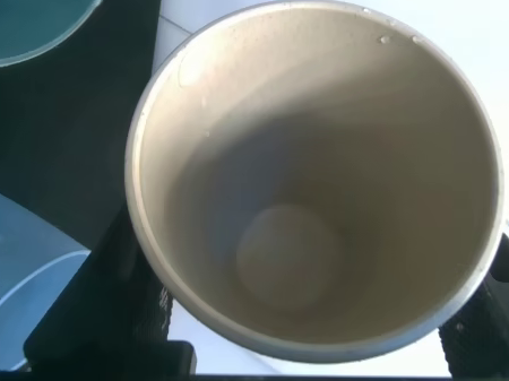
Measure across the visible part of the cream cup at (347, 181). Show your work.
Physical size ≈ 7.4 cm
Edges: (127, 181), (502, 181)
Size in the image = 502 - 127 = 375 px
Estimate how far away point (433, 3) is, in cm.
26.1
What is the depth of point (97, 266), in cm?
7.8
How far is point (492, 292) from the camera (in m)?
0.073
